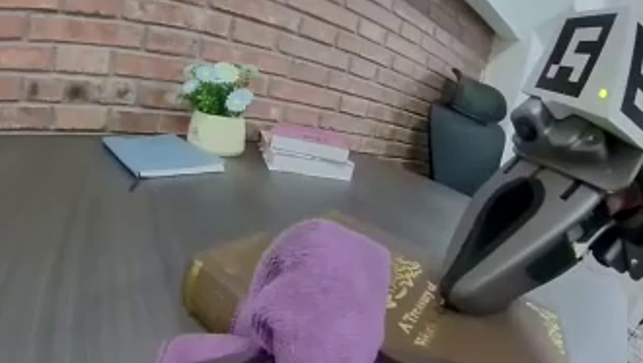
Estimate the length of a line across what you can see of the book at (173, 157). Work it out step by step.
Actual size ≈ 16.6 cm
Opposite edges: (115, 157), (217, 157)
Size in pixels = 217 − 115 = 102 px
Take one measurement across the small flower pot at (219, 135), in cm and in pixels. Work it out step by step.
Actual size ≈ 10.9 cm
Opposite edges: (190, 130), (244, 138)
Size in pixels = √((244 − 190)² + (138 − 130)²) = 55 px
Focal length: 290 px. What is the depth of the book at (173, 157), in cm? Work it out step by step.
Depth = focal length × actual size / size in pixels = 290 × 16.6 / 102 = 47.2 cm
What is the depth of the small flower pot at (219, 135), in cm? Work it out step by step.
Depth = focal length × actual size / size in pixels = 290 × 10.9 / 55 = 57.5 cm
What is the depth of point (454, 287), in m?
0.161
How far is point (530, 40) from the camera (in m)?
1.050
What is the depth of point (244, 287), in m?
0.154
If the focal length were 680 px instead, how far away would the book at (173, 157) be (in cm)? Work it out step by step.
Depth = focal length × actual size / size in pixels = 680 × 16.6 / 102 = 110.7 cm
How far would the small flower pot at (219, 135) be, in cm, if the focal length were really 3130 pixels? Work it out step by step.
Depth = focal length × actual size / size in pixels = 3130 × 10.9 / 55 = 620.3 cm
